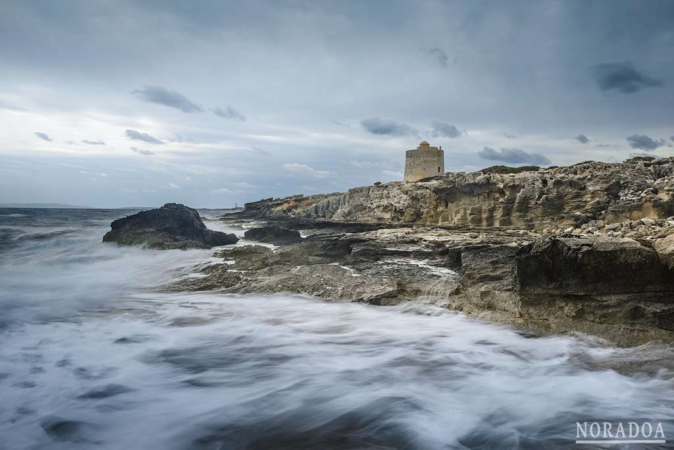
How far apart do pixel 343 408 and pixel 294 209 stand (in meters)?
48.4

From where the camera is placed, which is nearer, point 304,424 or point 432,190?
point 304,424

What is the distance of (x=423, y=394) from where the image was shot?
182 inches

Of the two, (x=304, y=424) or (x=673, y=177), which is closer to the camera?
(x=304, y=424)

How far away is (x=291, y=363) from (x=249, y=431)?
168cm

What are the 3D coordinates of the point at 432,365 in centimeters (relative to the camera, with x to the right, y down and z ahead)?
(131, 192, 538)

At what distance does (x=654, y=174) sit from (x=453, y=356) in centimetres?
2059

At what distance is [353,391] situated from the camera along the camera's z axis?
15.7 ft

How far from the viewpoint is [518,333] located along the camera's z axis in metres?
5.94

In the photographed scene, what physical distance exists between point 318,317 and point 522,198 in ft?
61.9

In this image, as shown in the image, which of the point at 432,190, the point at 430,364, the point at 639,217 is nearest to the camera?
the point at 430,364

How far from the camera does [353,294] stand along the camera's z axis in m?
7.92

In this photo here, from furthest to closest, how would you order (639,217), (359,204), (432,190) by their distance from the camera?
(359,204)
(432,190)
(639,217)

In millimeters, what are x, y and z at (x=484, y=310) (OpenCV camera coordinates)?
(2528, 1464, 6719)

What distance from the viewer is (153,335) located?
6520mm

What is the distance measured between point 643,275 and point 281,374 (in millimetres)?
5392

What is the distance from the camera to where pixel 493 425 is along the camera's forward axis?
393 centimetres

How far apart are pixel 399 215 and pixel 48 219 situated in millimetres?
41777

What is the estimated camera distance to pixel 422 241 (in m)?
14.1

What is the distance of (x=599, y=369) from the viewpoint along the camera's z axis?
480 centimetres

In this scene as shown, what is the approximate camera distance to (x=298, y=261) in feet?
34.6

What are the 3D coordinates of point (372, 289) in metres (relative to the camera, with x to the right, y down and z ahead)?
(0.72, 1.30, 7.93)
